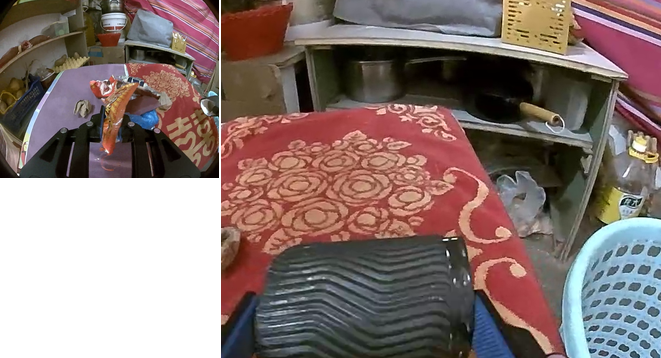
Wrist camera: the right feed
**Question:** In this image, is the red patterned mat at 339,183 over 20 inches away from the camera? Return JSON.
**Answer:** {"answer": false}

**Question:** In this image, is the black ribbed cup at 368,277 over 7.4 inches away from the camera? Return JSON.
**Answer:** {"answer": false}

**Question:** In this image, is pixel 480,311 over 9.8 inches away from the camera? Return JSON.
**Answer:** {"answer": false}

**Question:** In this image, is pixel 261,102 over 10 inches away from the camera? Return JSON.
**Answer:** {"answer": true}

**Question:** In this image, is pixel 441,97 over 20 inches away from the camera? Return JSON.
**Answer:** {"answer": true}

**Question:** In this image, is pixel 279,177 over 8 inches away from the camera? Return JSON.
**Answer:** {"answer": true}

